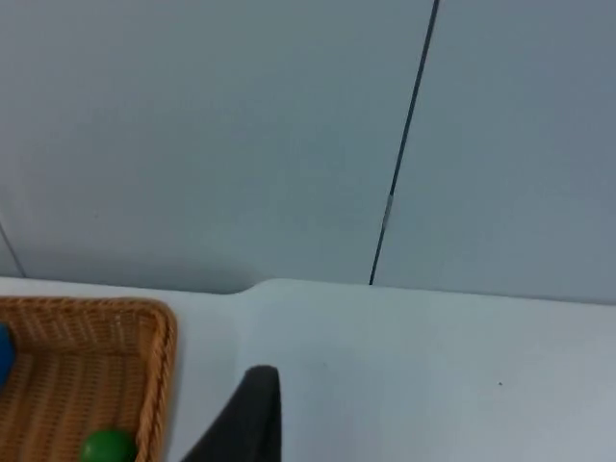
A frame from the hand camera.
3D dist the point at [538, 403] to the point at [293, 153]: 343 mm
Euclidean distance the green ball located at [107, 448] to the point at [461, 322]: 376 mm
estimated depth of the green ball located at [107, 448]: 479 mm
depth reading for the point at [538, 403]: 582 mm
